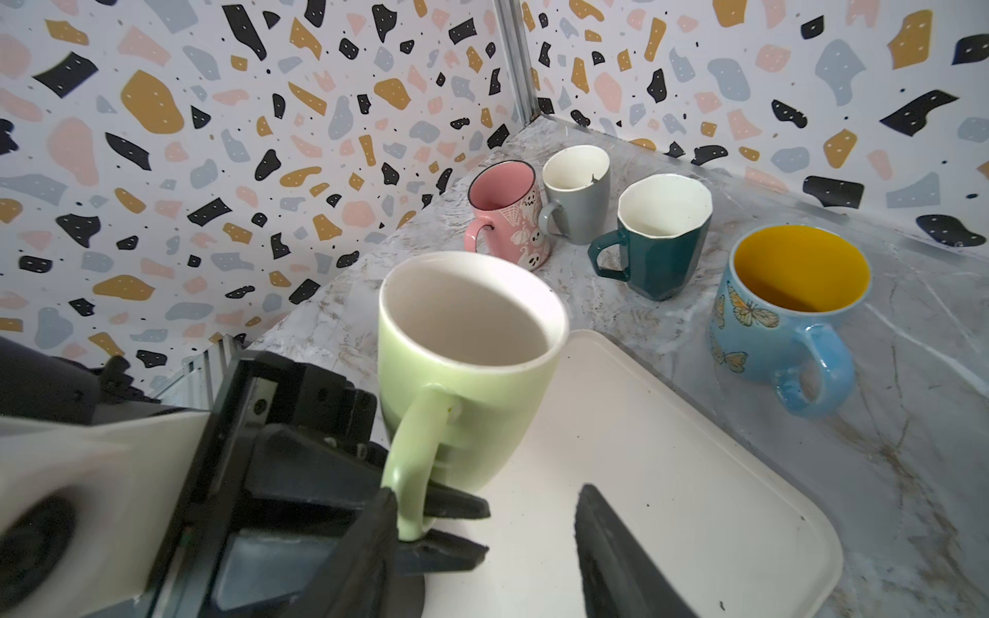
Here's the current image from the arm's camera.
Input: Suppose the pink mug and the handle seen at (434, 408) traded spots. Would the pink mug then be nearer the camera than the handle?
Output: Yes.
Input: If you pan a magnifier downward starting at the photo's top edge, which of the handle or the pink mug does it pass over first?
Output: The pink mug.
